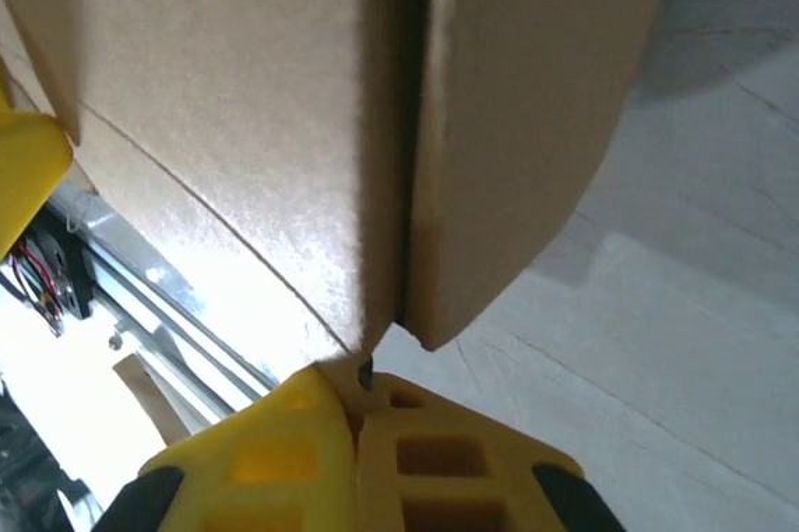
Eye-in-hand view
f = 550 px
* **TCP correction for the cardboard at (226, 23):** 15 millimeters left, 63 millimeters up
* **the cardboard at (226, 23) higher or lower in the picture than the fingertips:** higher
